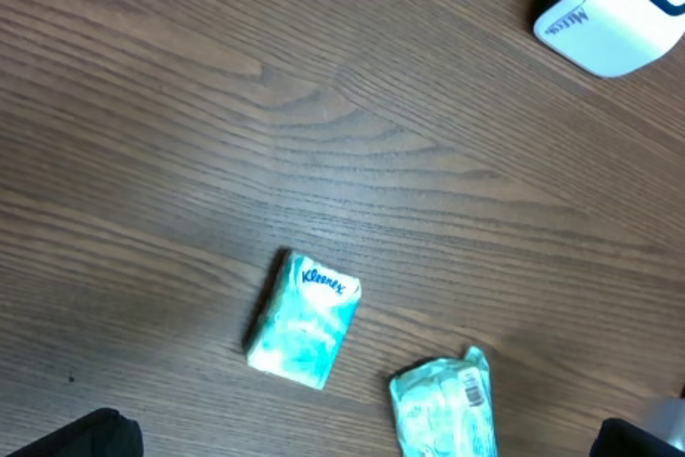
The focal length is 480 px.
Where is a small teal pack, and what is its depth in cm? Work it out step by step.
Position in the image: (297, 340)
Edge pixels: (282, 376), (327, 267)
Span in the image = sqrt((327 - 282)**2 + (376 - 267)**2) = 118 px
Actual span ~ 7.2 cm
Depth = focal length * actual span / span in the image = 480 * 7.2 / 118 = 29.3 cm
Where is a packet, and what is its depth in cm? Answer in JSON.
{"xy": [442, 390], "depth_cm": 33.5}
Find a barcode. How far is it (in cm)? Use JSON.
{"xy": [469, 377], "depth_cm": 34.4}
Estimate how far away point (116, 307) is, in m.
0.29
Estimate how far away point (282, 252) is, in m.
0.32
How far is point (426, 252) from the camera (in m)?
0.35
